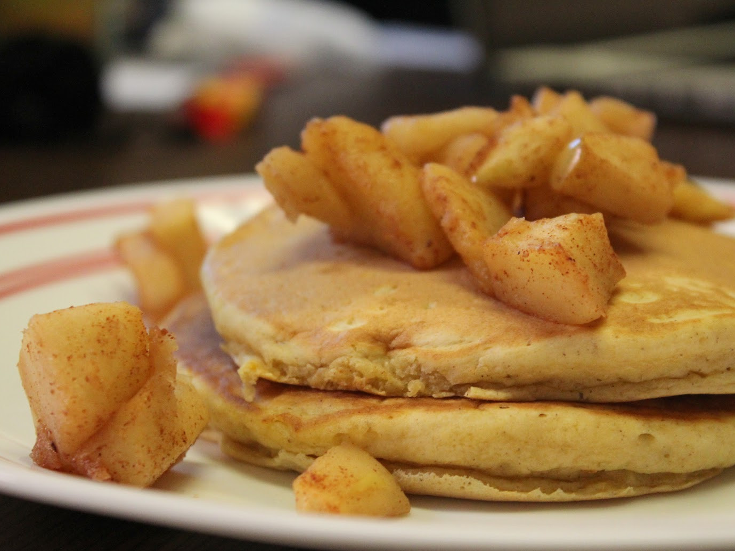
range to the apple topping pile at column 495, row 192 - 260 mm
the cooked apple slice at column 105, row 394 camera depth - 221 mm
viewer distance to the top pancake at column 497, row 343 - 231 mm
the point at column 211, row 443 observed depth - 253 mm
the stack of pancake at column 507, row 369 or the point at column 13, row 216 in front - the stack of pancake at column 507, row 369
